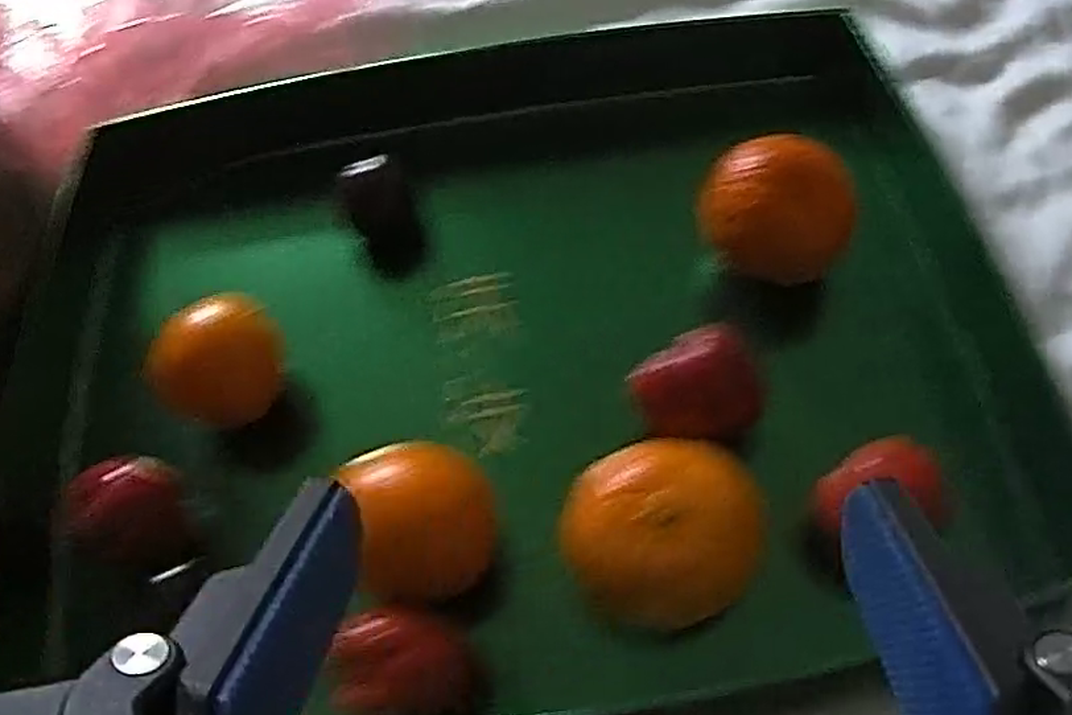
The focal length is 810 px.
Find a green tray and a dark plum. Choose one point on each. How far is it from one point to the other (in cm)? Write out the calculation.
Green tray: at (1009, 340), depth ≈ 21.3 cm
Dark plum: at (378, 190), depth ≈ 25.3 cm
Difference in the image plane ≈ 19.5 cm
Depth difference = 25.3 − 21.3 = 4.0 cm
Distance = √(difference in the image plane² + depth difference²) = √(19.5² + 4.0²) = 19.9 cm
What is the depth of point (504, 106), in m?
0.297
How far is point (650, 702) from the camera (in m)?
0.154
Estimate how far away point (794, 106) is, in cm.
29.9
